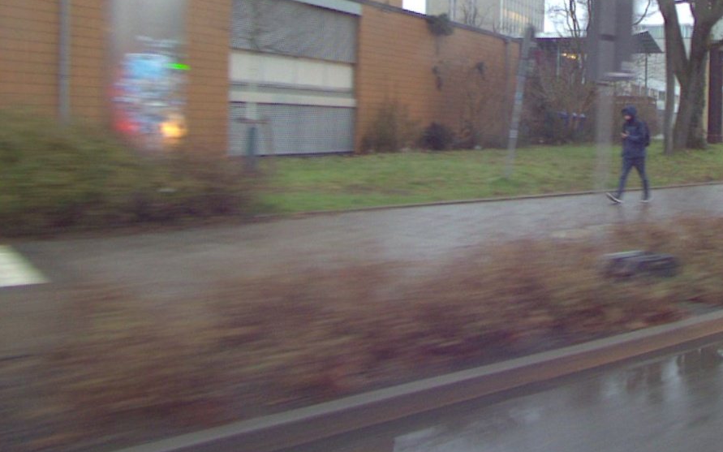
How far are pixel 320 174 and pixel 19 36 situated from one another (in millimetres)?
6475

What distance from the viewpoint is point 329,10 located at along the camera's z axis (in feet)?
80.7

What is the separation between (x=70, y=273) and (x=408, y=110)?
21.9 meters

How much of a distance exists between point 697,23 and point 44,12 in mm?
15482

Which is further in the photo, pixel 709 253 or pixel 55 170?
pixel 55 170

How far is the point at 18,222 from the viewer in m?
9.17

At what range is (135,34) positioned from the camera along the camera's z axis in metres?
10.2

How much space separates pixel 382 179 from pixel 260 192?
2936mm

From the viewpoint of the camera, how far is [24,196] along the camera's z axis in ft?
30.4

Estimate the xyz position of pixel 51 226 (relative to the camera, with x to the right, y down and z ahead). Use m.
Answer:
(-3.27, -0.03, 9.29)

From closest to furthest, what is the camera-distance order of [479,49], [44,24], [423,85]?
[44,24] < [423,85] < [479,49]

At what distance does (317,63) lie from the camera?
24.6 m

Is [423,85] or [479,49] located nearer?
[423,85]

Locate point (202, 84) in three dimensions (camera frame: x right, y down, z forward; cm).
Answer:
(-387, -341, 2053)

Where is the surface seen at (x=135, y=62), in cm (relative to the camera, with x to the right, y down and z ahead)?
(-274, -196, 1028)

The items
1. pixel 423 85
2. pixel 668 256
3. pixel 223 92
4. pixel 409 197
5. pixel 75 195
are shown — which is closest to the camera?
pixel 668 256

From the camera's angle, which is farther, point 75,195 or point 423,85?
point 423,85

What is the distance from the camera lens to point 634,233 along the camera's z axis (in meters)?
7.65

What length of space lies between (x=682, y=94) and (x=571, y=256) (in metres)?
18.0

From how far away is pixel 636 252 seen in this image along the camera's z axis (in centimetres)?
699

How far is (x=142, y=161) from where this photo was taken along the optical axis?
10150 millimetres

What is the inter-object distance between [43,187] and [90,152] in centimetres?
68

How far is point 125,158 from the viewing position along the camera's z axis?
10.0 m
